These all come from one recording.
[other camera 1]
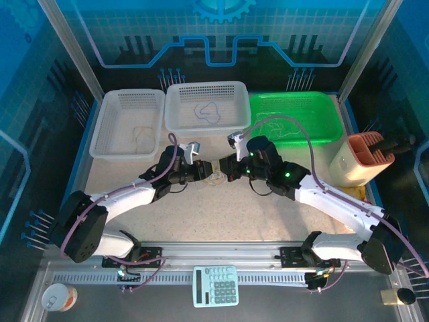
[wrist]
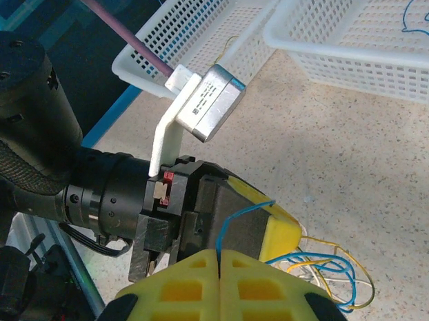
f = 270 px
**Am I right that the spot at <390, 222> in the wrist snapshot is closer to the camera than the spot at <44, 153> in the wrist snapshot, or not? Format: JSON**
{"result": false}

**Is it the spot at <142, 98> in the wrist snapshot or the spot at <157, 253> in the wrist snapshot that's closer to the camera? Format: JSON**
{"result": "spot at <157, 253> in the wrist snapshot"}

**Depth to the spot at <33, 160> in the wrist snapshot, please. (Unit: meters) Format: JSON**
{"result_m": 0.143}

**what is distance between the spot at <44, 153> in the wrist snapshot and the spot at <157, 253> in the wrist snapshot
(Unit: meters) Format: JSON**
{"result_m": 0.082}

